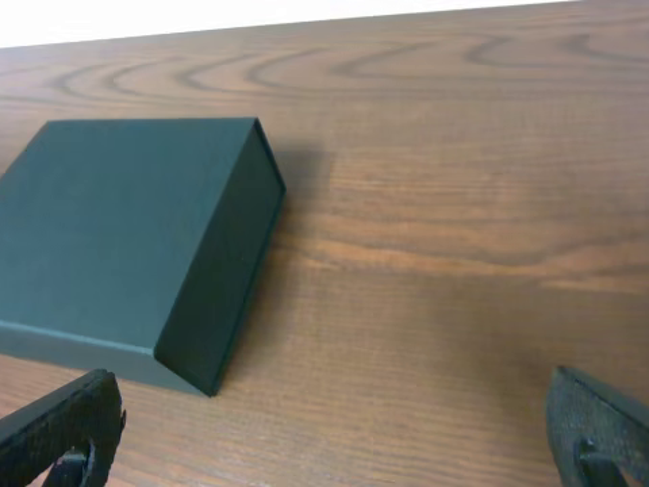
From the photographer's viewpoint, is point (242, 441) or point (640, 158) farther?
point (640, 158)

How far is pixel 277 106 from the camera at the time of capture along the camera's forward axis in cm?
45.3

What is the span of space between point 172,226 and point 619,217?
304 millimetres

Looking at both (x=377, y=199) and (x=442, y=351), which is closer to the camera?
(x=442, y=351)

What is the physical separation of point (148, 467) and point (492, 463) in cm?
20.7

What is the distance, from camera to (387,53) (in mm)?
467

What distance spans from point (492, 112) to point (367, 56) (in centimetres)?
15.9

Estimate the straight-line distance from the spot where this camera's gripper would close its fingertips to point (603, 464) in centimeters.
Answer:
5.4

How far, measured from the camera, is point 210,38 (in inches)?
22.02

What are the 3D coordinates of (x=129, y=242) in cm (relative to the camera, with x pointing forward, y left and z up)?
(27.2, 12.1, 0.1)

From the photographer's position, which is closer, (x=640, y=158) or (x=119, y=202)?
(x=119, y=202)

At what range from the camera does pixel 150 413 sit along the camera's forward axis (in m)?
0.294

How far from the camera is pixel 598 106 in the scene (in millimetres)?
366

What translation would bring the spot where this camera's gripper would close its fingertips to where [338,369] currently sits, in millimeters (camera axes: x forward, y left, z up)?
(191, -9, -48)

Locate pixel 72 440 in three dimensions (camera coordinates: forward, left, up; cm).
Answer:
(7.9, 4.6, -3.6)

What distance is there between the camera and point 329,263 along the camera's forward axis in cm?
33.3

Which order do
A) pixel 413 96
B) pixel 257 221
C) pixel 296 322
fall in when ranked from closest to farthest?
pixel 296 322 < pixel 257 221 < pixel 413 96

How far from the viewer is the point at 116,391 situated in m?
0.095

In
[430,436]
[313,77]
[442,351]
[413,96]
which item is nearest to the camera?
[430,436]

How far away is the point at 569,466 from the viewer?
0.087 meters

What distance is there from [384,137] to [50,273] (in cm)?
28.2

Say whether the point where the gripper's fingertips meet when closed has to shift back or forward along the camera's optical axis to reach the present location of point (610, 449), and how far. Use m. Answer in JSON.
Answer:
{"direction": "back", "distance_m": 0.020}

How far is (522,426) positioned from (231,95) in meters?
0.413

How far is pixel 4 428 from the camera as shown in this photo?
0.219 feet

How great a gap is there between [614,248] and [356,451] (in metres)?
0.216

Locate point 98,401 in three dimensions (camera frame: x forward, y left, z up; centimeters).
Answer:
(8.7, 4.5, -3.1)

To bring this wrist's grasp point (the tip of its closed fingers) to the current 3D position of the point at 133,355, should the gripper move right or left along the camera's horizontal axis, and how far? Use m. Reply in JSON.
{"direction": "left", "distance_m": 0.103}
